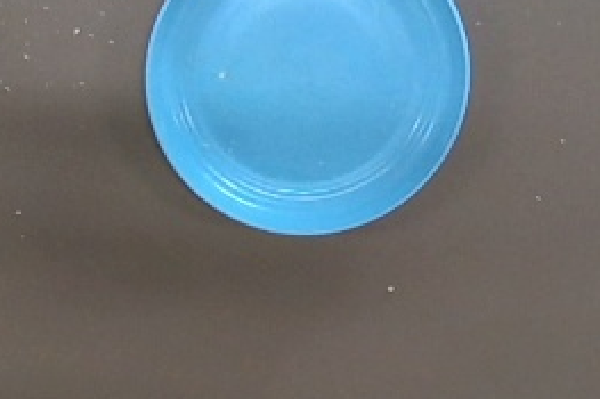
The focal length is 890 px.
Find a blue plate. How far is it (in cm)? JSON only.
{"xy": [306, 51], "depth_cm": 55.4}
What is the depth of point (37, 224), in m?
0.592
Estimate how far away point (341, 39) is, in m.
0.551
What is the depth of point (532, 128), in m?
0.571
